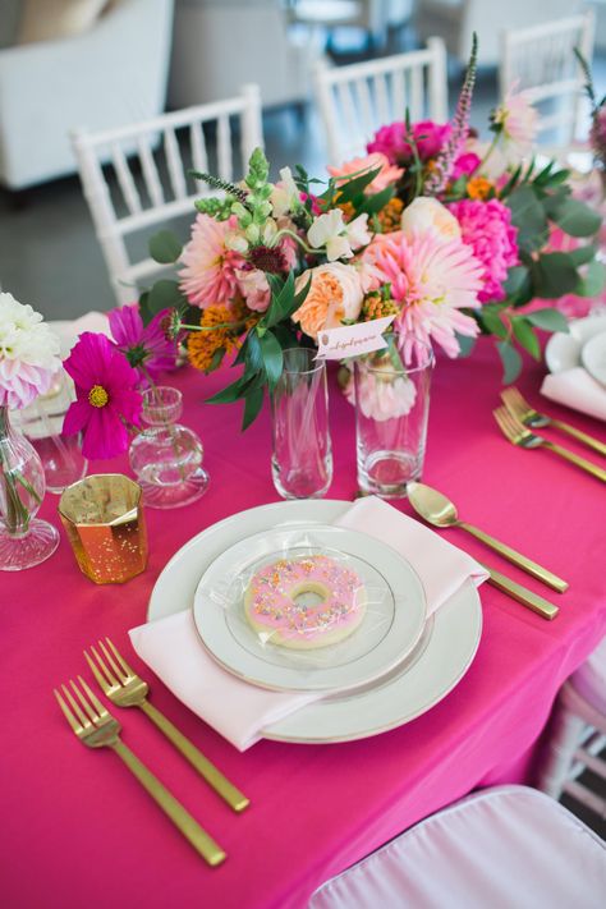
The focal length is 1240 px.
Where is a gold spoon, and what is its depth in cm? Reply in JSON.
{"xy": [450, 518], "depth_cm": 115.4}
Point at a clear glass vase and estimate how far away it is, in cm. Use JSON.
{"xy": [391, 419], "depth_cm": 118.2}
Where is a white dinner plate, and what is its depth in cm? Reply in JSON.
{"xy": [372, 697], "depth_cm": 94.7}
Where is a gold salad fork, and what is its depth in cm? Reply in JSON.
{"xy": [110, 738], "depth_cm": 95.4}
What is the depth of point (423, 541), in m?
1.091
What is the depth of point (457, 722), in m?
0.958
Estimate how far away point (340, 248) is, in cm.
109.0
